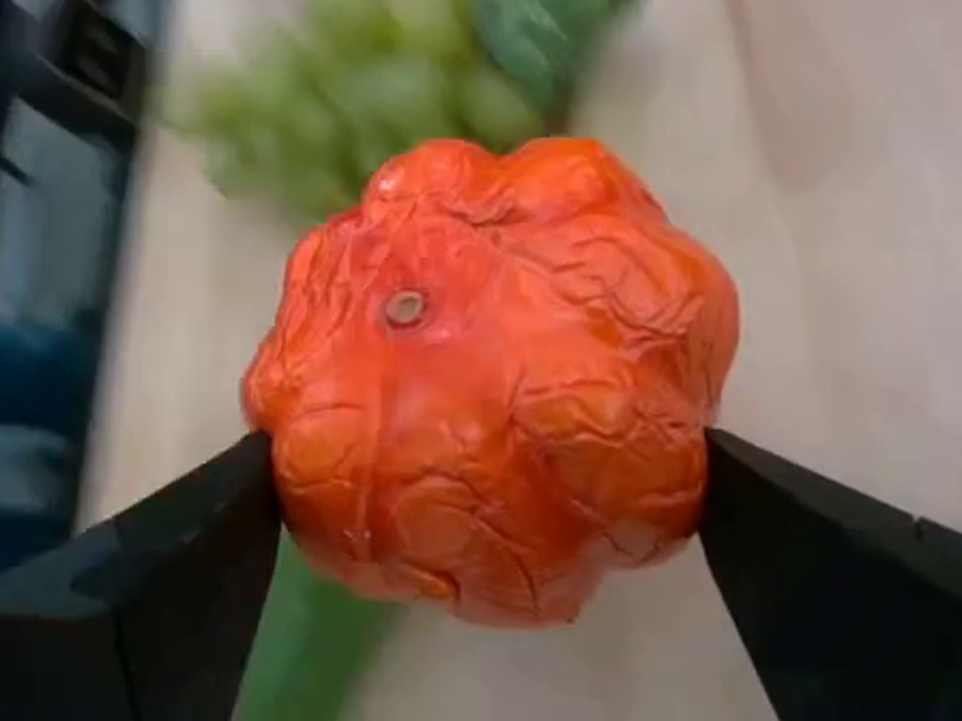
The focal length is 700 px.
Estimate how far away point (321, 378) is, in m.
0.102
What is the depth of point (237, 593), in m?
0.085
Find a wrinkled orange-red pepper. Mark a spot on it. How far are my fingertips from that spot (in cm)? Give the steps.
Where the fingertips would meet: pixel (482, 457), depth ≈ 10.9 cm
Wrinkled orange-red pepper: pixel (488, 380), depth ≈ 9.1 cm
Ahead = object depth - fingertip depth = 9.1 - 10.9 = -1.8 cm
Right of the fingertips ≈ -0.1 cm
Down from the fingertips ≈ -1.3 cm
Total distance = sqrt(ahead^2 + right^2 + down^2) = sqrt((-1.8)^2 + (-0.1)^2 + (-1.3)^2) = 2.2 cm
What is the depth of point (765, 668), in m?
0.086
